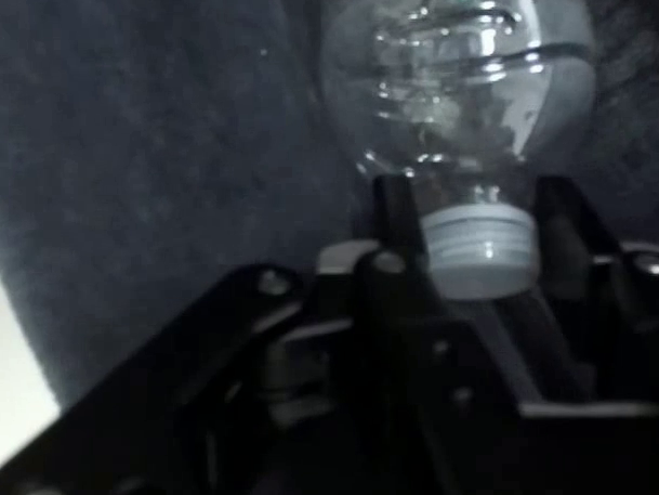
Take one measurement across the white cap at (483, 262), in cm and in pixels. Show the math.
Physical size ≈ 1.9 cm
Opposite edges: (475, 204), (489, 299)
Size in pixels = √((489 − 475)² + (299 − 204)²) = 96 px
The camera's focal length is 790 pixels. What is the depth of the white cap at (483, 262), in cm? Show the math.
Depth = focal length × physical size ÷ size in pixels = 790 × 1.9 ÷ 96 = 15.6 cm
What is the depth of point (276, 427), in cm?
12.1
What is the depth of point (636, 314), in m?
0.109
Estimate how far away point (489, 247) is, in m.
0.153
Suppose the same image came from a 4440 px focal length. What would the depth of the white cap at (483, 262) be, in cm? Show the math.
Depth = focal length × physical size ÷ size in pixels = 4440 × 1.9 ÷ 96 = 87.9 cm
